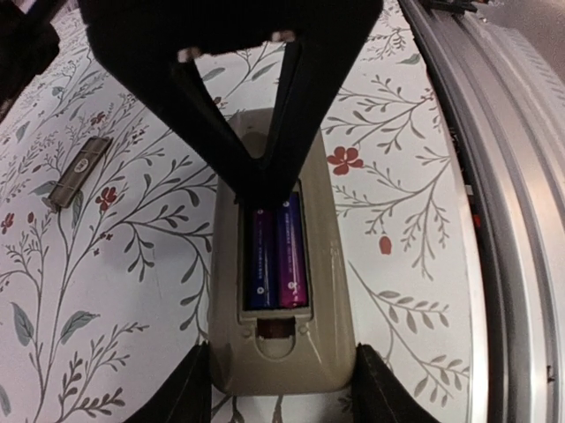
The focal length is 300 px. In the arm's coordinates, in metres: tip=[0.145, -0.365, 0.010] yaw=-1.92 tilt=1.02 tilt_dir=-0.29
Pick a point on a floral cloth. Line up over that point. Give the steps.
Floral cloth: at (104, 278)
Where the gripper would land: (280, 359)
Gap right in the picture ≈ -0.085 m
Gap up in the picture ≈ 0.032 m
Picture right, in the arm's axes = (cos(yaw), sin(yaw)) = (cos(-1.92), sin(-1.92)) = (-0.342, -0.940)
Picture up, in the arm's axes = (-sin(yaw), cos(yaw)) = (0.940, -0.342)
Move = gap right × picture right + gap up × picture up = -0.085 × (-0.342, -0.940) + 0.032 × (0.940, -0.342) = (0.059, 0.069) m
Target = tip + move = (0.145, -0.365) + (0.059, 0.069) = (0.204, -0.296) m
Length of the move = √(0.059² + 0.069²) = 0.091 m
Lined up to begin with (within 0.02 m)? 0.091 ≥ 0.02, so no
